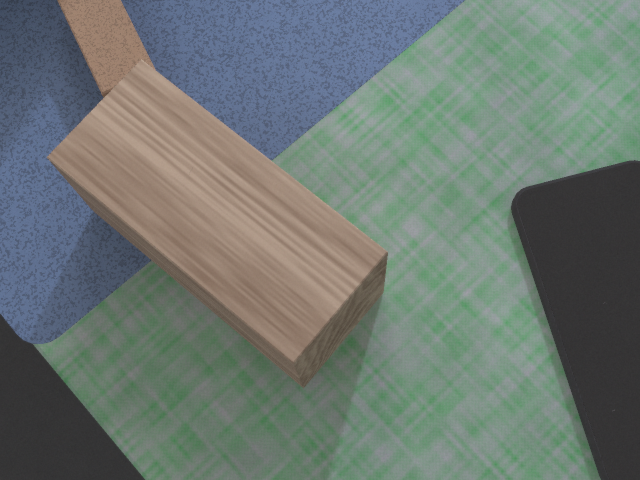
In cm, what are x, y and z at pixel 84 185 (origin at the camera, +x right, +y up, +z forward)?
(-10.0, 2.3, 39.3)

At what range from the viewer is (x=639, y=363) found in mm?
428

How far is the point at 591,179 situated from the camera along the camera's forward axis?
454mm

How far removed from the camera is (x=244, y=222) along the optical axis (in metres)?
0.386

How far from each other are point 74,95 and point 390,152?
16.9 cm

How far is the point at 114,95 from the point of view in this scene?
1.328 feet

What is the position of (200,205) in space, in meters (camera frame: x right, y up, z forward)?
(-0.050, 0.014, 0.389)

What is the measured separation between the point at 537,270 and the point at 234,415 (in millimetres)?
160

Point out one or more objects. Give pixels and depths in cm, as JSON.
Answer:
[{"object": "block", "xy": [223, 221], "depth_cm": 38.6}]

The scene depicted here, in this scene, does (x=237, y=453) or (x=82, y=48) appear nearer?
(x=237, y=453)

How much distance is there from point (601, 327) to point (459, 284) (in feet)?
0.226

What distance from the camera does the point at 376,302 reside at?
44.9 cm

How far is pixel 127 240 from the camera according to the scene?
0.463 m

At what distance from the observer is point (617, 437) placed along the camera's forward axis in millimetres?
419

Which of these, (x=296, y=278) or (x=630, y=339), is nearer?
(x=296, y=278)

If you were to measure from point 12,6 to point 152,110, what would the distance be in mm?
156

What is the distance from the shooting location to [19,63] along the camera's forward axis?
1.620 ft

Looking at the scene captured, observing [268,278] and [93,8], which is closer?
[268,278]
